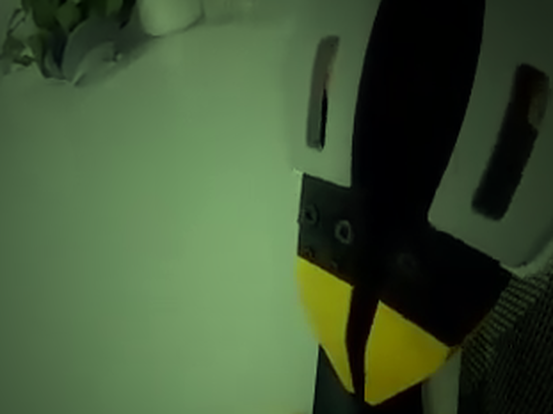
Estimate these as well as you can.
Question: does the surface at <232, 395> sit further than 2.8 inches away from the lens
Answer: Yes.

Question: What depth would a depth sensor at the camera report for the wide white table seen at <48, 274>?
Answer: It's about 8 inches away.

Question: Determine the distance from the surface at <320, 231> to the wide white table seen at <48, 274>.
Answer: Somewhere around 8 inches.

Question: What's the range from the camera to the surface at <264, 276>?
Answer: Around 7 inches.

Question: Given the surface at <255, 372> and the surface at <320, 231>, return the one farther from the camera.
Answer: It's the surface at <255, 372>.

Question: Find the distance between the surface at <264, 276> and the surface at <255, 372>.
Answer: ~2 inches

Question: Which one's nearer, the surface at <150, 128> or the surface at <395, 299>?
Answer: The surface at <395, 299>, I think.

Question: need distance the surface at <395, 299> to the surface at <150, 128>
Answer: Straight line: 11 inches.

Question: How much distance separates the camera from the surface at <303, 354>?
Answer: 6 inches from the camera.

